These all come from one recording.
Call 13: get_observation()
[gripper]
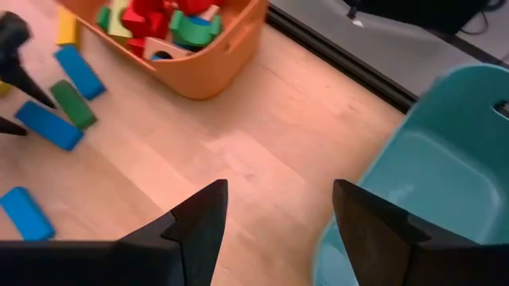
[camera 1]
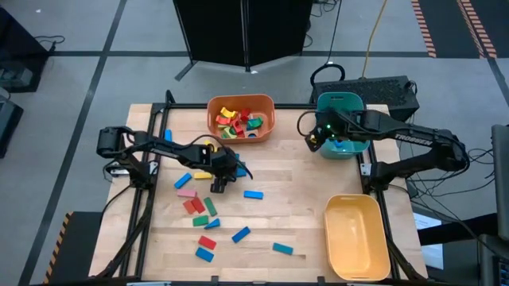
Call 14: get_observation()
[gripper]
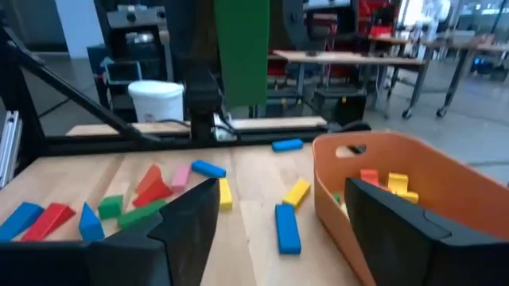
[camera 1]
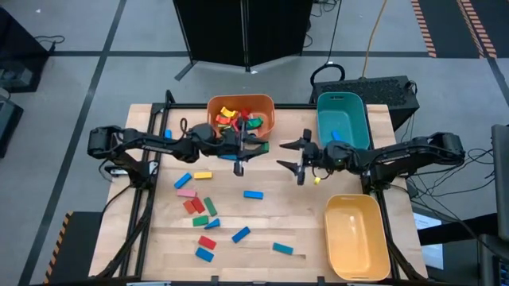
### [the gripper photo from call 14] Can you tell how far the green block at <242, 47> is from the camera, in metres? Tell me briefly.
I'd say 0.128 m.

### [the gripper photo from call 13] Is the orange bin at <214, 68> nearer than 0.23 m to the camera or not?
no

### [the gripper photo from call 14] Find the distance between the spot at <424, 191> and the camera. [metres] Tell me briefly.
Estimated at 0.412 m.

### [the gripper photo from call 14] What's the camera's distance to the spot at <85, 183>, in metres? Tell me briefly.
Around 0.482 m.

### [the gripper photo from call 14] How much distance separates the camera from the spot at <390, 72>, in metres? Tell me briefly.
I'd say 3.827 m.

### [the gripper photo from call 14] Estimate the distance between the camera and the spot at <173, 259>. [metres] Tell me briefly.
Maybe 0.066 m.

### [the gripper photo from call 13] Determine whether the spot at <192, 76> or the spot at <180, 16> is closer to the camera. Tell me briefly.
The spot at <192, 76>, I think.

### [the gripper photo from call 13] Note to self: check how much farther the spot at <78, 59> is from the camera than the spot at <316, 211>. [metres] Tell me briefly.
I'd say 0.052 m.

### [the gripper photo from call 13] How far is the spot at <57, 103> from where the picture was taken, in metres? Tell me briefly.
0.358 m or so.

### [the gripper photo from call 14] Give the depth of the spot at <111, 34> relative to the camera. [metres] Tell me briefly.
That's 0.176 m.

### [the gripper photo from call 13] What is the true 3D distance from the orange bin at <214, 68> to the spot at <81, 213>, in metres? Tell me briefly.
About 0.241 m.

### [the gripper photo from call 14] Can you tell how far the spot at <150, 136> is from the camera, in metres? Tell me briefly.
That's 0.599 m.

